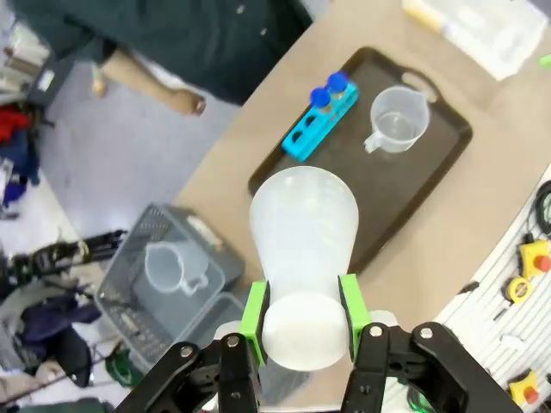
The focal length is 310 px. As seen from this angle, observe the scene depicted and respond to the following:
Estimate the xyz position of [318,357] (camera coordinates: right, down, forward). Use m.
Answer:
(0.018, 0.065, 0.128)

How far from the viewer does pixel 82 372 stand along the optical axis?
4.876 ft

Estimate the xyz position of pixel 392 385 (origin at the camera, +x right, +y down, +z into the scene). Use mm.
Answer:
(301, 457, 693)

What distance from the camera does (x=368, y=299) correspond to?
0.592 m

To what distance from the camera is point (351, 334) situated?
0.388 ft

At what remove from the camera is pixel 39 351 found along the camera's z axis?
140.2 cm

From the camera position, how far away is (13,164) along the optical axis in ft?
6.577

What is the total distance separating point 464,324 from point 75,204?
2.470 m

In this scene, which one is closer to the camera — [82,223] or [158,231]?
[158,231]

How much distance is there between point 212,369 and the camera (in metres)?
0.106

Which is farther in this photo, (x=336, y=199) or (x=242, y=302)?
(x=242, y=302)

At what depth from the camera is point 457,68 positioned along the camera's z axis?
20.85 inches

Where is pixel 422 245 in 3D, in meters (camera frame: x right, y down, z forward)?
(0.282, 0.066, 0.562)

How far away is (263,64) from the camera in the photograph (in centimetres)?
76.3

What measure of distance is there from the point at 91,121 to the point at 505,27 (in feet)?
8.046

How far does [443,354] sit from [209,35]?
694mm

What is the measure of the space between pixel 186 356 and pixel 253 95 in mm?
631

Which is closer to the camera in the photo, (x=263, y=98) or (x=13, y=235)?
(x=263, y=98)

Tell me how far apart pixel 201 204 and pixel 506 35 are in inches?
32.00

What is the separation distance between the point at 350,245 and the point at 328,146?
1.452ft

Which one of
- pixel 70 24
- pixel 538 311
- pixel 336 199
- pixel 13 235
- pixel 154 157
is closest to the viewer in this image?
pixel 336 199

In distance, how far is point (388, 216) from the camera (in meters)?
0.576

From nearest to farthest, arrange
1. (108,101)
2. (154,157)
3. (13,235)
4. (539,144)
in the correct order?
(539,144) → (154,157) → (108,101) → (13,235)
